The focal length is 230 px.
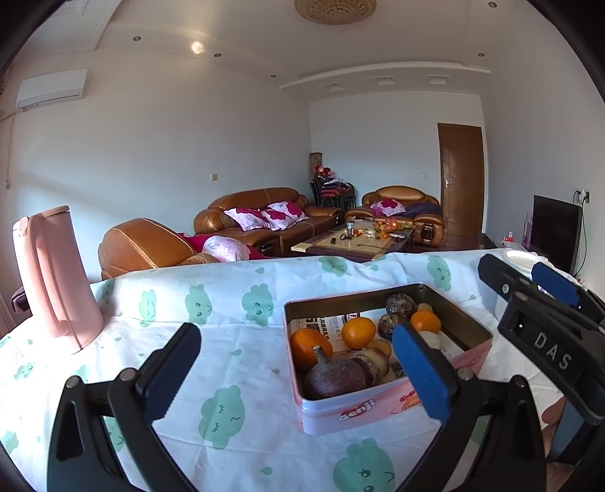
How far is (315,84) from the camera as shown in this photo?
130.99 inches

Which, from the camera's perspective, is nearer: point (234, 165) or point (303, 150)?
point (234, 165)

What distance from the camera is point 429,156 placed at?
11.334 feet

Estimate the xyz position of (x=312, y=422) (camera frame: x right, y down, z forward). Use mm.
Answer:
(12, 121, 141)

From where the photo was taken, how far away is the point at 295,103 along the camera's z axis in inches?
152.68

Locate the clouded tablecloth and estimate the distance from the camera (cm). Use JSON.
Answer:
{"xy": [227, 341], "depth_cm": 27.3}

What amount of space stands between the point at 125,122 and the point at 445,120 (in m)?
4.924

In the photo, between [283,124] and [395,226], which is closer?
[395,226]

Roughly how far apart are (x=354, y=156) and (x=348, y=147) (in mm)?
233

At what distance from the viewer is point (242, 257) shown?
1395 millimetres

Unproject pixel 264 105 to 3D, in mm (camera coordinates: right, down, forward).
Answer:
(-526, -2561, 3221)

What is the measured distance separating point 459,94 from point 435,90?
0.504m

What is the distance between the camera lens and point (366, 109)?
3.725 meters

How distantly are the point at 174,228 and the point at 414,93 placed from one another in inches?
184.27

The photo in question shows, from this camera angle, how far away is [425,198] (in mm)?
3403

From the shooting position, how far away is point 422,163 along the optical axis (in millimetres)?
3559

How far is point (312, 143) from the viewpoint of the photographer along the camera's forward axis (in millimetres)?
4498

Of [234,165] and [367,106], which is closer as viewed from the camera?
[234,165]
